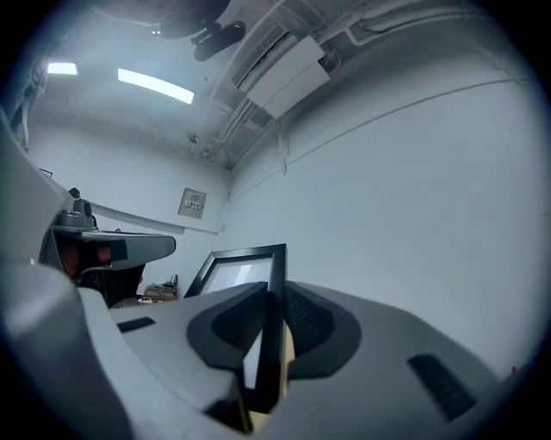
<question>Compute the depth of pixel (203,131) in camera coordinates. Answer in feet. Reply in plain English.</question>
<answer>I'd say 5.7 ft.</answer>
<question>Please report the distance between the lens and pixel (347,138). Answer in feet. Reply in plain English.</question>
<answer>Maybe 2.7 ft.</answer>
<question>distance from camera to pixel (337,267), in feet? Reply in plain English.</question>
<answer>2.3 ft from the camera.</answer>
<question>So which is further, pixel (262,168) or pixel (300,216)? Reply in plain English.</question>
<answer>The more distant is pixel (262,168).</answer>
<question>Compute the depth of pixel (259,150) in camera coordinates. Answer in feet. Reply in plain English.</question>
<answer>Approximately 6.2 ft.</answer>
